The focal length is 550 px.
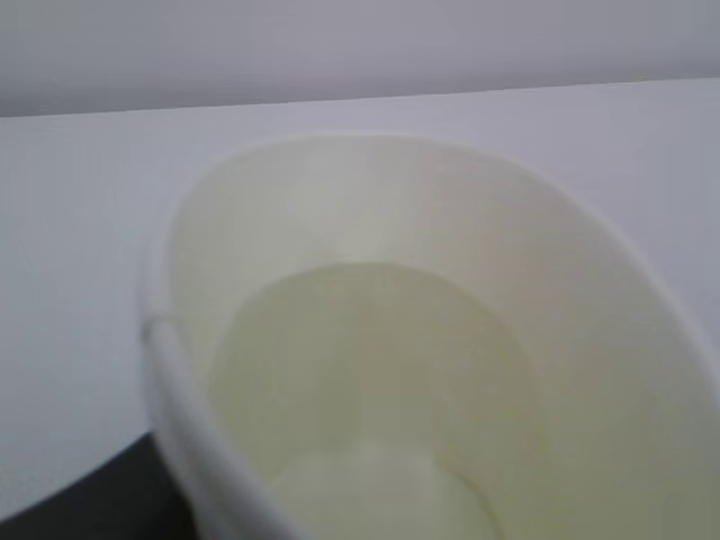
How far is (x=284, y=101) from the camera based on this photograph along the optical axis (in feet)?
1.319

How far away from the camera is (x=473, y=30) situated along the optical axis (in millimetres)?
380

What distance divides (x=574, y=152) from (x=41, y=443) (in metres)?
0.286

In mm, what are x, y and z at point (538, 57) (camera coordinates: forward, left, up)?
(401, -128, 139)

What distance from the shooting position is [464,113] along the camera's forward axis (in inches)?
14.01

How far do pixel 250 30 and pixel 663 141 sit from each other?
26.4cm

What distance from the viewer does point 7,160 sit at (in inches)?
12.34

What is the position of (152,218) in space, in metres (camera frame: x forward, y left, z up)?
(0.269, 0.100, 0.016)

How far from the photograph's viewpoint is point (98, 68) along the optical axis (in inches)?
14.67

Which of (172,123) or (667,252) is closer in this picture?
(667,252)

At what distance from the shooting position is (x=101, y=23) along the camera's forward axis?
0.352 m

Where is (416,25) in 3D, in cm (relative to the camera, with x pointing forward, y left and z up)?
(37.4, -3.8, 15.2)

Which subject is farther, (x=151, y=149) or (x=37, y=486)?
(x=151, y=149)

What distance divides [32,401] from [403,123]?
0.246 meters

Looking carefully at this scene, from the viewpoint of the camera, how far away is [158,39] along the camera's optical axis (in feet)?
1.191

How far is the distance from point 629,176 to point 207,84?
0.908 ft

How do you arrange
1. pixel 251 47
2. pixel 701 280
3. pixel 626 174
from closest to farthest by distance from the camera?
pixel 701 280
pixel 626 174
pixel 251 47

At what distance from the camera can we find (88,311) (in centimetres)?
22.1

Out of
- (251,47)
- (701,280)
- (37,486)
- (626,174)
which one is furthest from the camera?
(251,47)

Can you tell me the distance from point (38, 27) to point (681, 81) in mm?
426

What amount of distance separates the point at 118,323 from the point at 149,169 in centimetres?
11.8

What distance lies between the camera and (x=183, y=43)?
36.7cm

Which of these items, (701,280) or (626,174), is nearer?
(701,280)
